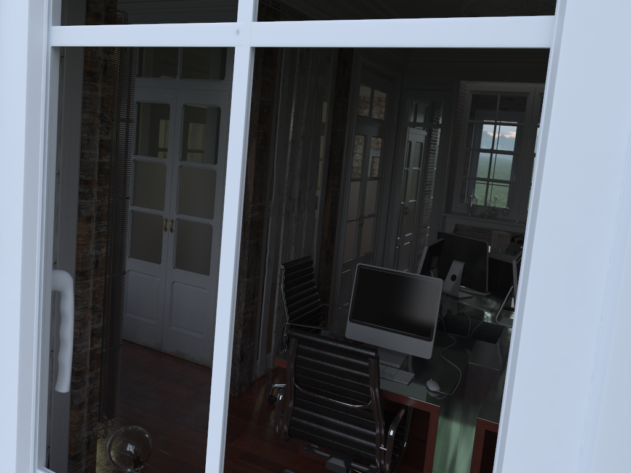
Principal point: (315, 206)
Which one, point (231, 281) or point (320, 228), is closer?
point (231, 281)

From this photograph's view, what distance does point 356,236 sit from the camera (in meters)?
5.70

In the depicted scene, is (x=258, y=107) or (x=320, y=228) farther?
(x=320, y=228)

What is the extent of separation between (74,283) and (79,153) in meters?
0.63

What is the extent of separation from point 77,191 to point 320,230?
8.49 ft

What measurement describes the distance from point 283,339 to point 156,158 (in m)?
1.87

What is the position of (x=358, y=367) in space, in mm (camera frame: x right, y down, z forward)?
(184, 696, 2345)

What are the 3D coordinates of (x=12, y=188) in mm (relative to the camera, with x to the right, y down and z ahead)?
(-357, -21, 642)

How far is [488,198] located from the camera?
617 centimetres

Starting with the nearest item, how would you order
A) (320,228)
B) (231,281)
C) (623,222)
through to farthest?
(623,222) < (231,281) < (320,228)

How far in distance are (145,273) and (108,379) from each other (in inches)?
71.5

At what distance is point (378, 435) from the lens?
7.83 ft

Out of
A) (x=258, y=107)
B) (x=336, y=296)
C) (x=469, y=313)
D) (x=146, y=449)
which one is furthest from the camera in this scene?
(x=336, y=296)

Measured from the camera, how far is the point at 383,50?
17.5 ft

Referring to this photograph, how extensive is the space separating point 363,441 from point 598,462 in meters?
2.27

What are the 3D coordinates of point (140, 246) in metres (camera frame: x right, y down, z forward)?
(-1.49, 0.35, 4.63)

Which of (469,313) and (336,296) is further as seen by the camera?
(336,296)

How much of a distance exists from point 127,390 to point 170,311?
2.62ft

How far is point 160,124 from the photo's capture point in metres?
4.44

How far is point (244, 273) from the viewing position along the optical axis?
3.81 metres

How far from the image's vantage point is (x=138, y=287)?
4664 millimetres

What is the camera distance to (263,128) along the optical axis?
375 centimetres

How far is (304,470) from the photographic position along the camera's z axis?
3114mm
